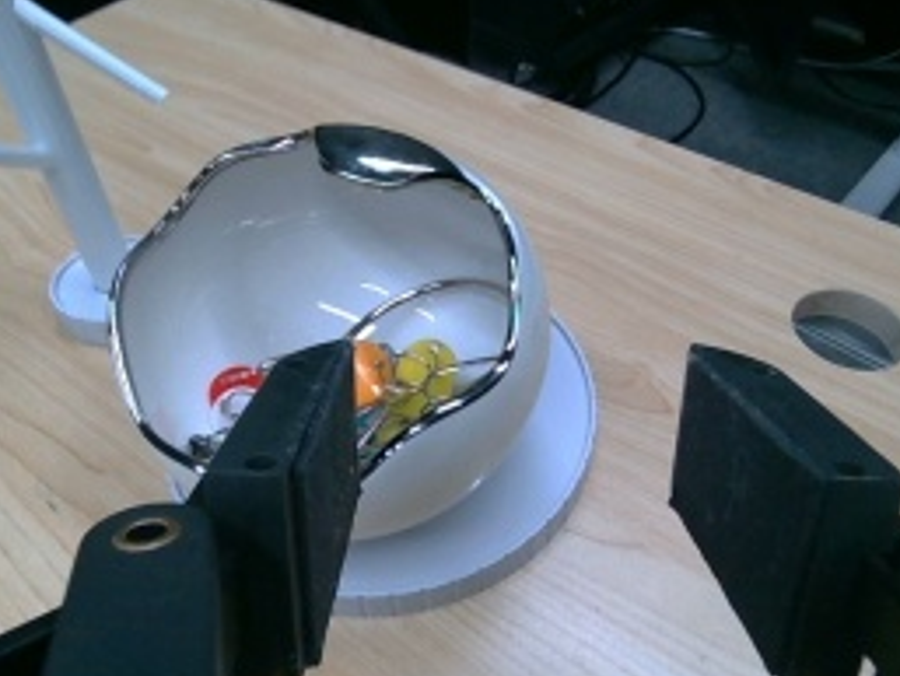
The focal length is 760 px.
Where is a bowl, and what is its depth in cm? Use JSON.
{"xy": [330, 236], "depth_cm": 28.6}
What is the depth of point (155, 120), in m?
0.458
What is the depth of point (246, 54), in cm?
50.8
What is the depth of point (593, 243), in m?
0.378
